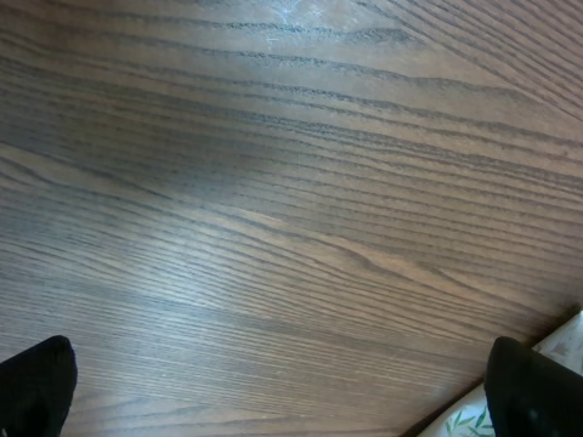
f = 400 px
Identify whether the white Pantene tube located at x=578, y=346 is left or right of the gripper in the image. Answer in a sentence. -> The lateral correction needed for the white Pantene tube located at x=578, y=346 is to the right.
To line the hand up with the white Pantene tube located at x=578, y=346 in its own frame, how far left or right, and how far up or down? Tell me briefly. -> Shift 9.7 in right and 6.2 in down.
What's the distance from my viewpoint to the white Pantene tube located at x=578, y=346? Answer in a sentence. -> The white Pantene tube located at x=578, y=346 appears at a camera distance of 12.3 in.
